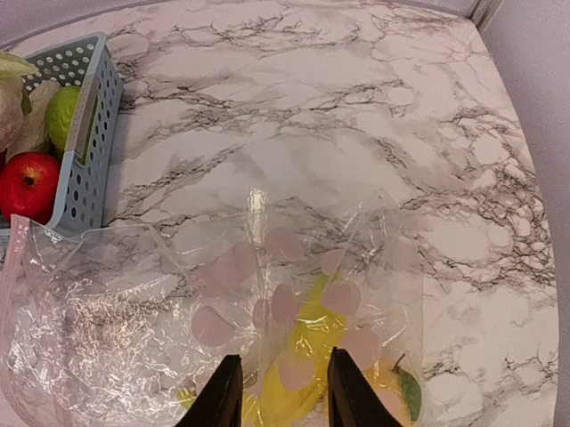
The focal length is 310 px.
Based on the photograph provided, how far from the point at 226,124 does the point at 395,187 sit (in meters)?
0.179

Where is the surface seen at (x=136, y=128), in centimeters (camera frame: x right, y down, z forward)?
(-15.3, -8.9, 30.0)

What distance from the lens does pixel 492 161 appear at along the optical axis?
0.963 feet

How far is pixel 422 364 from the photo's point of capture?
0.231m

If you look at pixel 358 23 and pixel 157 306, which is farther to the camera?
pixel 358 23

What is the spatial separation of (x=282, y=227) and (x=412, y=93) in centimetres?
22.0

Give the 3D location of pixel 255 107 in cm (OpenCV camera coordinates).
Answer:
(-2.4, -10.8, 30.7)

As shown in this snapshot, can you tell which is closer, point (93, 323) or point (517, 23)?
point (93, 323)

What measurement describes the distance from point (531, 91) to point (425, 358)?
0.389 m

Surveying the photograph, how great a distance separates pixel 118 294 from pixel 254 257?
0.429ft

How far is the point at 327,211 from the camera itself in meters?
0.273

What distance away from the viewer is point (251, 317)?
241 millimetres

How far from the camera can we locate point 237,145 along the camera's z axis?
0.961 feet

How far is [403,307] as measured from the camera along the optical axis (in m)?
0.248

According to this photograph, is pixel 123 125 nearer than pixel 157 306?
No

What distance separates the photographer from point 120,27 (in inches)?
14.07

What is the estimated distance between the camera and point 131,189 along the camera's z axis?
0.914ft
